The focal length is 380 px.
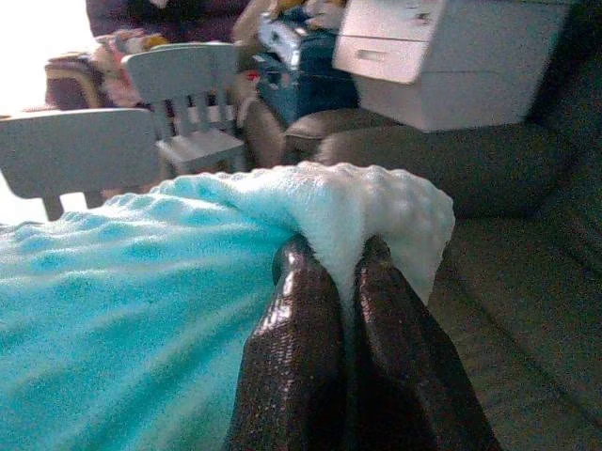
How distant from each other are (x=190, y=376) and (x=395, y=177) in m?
0.102

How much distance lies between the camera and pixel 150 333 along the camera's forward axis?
87 millimetres

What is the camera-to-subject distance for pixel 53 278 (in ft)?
0.324

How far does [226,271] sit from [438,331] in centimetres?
5.7

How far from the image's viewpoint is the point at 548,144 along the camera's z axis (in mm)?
858

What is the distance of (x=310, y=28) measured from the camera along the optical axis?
1.078m

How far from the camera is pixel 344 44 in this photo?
3.059 feet

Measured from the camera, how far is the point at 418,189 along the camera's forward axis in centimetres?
14.7

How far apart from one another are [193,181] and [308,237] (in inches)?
2.90

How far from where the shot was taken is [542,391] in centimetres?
50.3

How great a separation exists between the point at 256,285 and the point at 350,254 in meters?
0.033

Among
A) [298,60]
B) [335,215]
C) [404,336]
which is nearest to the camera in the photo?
[404,336]

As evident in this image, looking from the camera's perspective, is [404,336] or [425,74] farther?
[425,74]

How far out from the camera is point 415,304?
0.226 feet

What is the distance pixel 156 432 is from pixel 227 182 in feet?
0.263

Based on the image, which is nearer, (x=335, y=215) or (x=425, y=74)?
(x=335, y=215)

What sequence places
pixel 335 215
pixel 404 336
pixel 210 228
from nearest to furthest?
1. pixel 404 336
2. pixel 335 215
3. pixel 210 228

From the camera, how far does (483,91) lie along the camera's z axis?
0.838 metres

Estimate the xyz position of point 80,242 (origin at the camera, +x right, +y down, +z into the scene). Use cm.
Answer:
(-7.1, 0.6, 12.3)

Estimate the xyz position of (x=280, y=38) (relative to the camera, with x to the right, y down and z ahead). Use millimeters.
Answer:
(-67, -557, 1166)

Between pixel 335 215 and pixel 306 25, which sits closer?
pixel 335 215

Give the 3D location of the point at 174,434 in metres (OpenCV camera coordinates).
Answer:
(-0.024, 0.040, 0.073)
